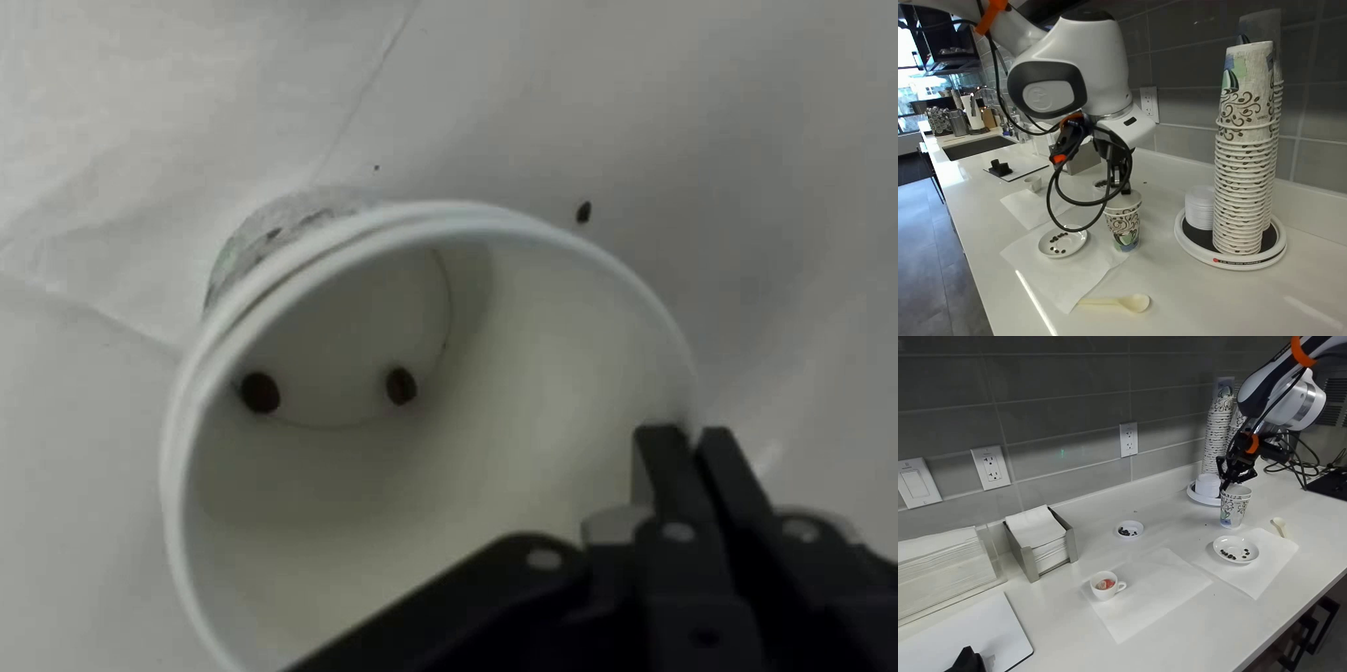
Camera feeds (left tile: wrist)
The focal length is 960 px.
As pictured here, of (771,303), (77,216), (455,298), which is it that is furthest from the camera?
(771,303)

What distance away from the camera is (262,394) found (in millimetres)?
262

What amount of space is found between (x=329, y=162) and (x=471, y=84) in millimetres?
44

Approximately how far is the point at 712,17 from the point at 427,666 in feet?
0.754

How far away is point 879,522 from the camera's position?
1.164ft

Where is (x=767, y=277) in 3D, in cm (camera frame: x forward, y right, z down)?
(30.7, 10.3, -1.9)

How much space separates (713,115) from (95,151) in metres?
0.171

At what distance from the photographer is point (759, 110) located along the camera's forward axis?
11.34 inches

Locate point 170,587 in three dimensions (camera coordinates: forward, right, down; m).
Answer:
(0.278, -0.078, 0.072)

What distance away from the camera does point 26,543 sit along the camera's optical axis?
26.2 centimetres

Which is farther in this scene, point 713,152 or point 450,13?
point 713,152

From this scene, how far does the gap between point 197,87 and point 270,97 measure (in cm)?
1.7

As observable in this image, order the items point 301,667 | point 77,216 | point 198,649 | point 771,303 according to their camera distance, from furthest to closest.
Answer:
point 771,303, point 198,649, point 77,216, point 301,667

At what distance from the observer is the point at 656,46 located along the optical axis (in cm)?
27.2

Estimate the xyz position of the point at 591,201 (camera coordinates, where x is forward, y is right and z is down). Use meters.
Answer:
(0.281, 0.042, -0.039)

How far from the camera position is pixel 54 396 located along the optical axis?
253 mm

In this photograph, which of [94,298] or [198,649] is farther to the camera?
[198,649]

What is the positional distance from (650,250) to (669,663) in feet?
0.696

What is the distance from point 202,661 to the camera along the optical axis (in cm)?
28.8

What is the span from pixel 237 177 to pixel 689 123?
0.429 feet

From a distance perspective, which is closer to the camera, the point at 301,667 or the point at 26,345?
the point at 301,667

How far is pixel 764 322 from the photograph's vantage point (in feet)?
1.024

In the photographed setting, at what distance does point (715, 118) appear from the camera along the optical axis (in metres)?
0.285
